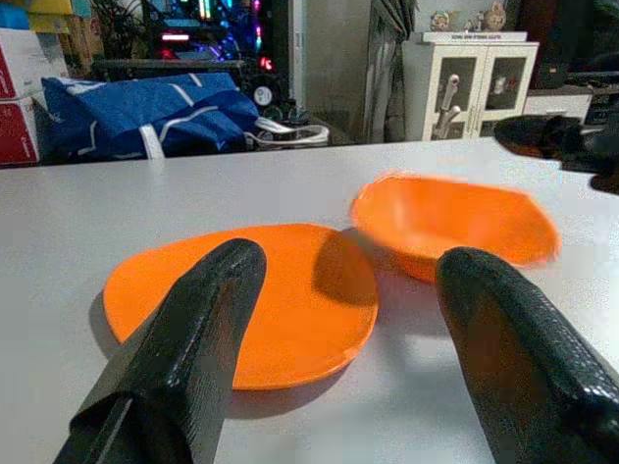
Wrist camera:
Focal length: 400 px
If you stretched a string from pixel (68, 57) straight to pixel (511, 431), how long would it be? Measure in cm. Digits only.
119.9
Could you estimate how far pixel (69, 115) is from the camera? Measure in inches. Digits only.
27.7
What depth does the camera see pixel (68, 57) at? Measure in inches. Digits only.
38.6
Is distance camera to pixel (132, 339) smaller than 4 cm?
No
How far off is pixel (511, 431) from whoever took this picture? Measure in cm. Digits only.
6.9
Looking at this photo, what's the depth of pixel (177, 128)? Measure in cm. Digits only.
73.0
